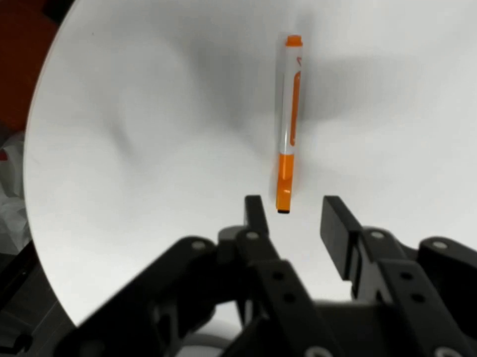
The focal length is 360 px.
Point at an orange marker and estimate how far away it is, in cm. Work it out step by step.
Location: (293, 41)
Opposite edges: (283, 213), (294, 35)
Span in the image = sqrt((294 - 283)**2 + (213 - 35)**2) = 178 px
Real span ~ 12.0 cm
Depth = focal length * real span / span in the image = 360 * 12.0 / 178 = 24.3 cm
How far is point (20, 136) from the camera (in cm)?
105.2
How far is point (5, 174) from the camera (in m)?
0.933
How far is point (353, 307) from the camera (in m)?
0.095
